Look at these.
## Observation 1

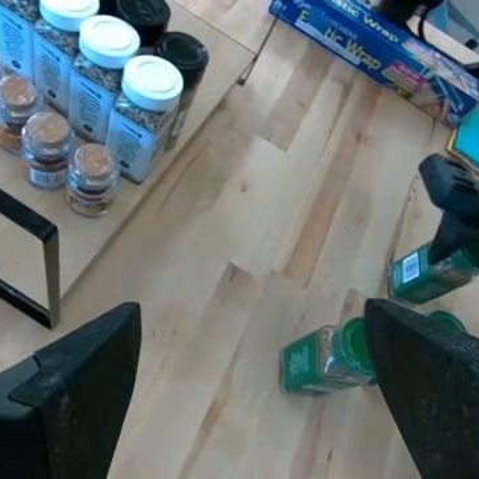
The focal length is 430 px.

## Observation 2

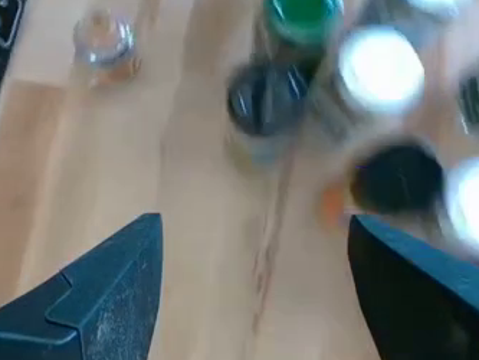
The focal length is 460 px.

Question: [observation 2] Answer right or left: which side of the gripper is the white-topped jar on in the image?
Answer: right

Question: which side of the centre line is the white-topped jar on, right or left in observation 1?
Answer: left

